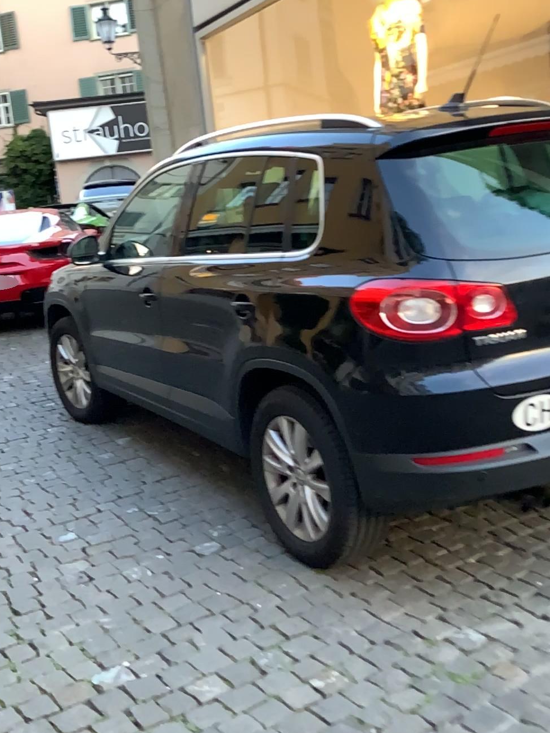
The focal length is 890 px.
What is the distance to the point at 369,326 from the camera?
2.86 metres

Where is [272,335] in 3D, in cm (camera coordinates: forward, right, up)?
(332, -1, 12)

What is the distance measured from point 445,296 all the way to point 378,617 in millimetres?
1051

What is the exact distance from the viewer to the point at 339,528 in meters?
3.25

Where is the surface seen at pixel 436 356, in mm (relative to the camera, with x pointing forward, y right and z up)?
(2849, 516, 34)

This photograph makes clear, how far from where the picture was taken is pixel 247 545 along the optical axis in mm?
3586

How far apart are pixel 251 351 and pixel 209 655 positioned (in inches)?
45.5

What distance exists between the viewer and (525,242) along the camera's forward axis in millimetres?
2856

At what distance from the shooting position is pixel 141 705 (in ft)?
8.39

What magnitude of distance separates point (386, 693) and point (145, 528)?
5.17 ft

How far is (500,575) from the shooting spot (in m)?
3.16

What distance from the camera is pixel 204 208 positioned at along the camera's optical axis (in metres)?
3.99

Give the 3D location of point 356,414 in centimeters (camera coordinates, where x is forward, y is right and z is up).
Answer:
(294, 27, -16)

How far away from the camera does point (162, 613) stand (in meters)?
3.09

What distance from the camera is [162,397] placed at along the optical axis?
445cm

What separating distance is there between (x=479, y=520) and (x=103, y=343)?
2.28 meters
